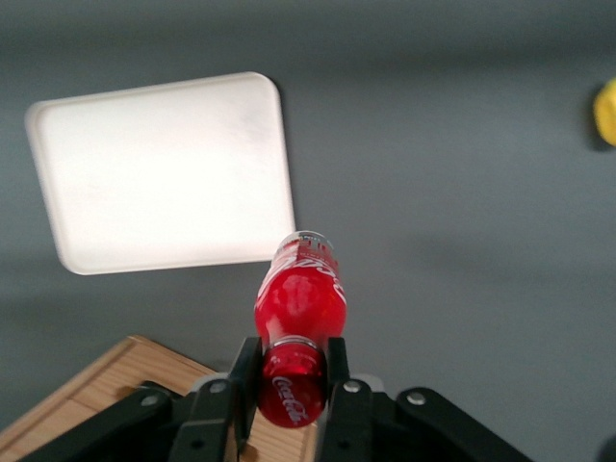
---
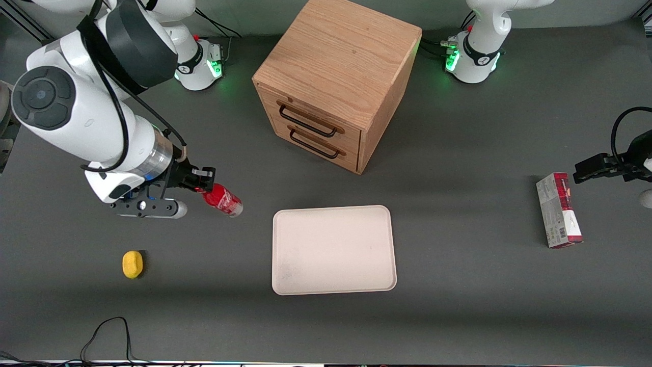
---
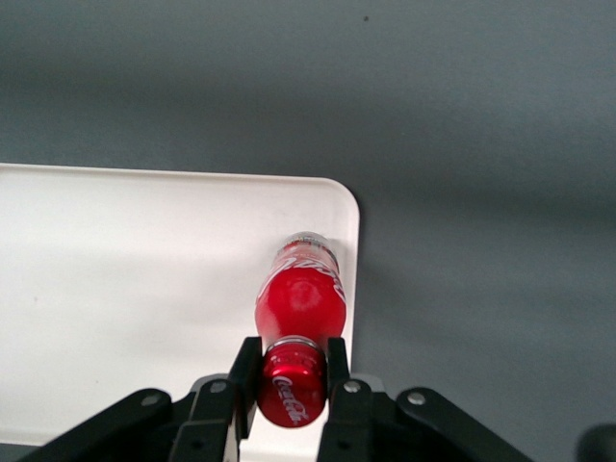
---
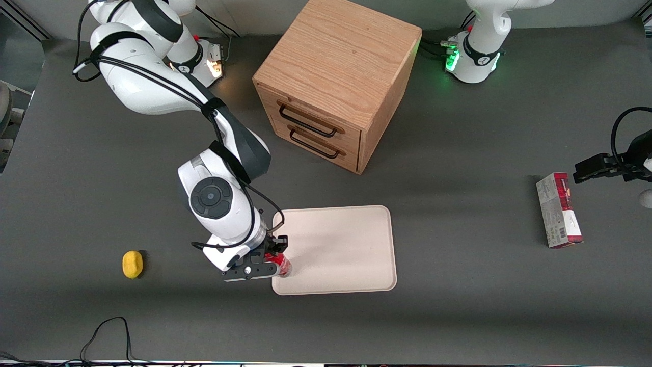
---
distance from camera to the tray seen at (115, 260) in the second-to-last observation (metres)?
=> Around 0.346 m.
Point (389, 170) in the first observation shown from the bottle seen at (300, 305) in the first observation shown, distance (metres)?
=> Around 0.385 m.
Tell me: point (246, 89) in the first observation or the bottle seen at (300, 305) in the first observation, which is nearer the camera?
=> The bottle seen at (300, 305) in the first observation.
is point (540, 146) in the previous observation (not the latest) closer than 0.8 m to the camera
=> Yep.
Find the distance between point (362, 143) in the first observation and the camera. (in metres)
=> Around 0.519 m.
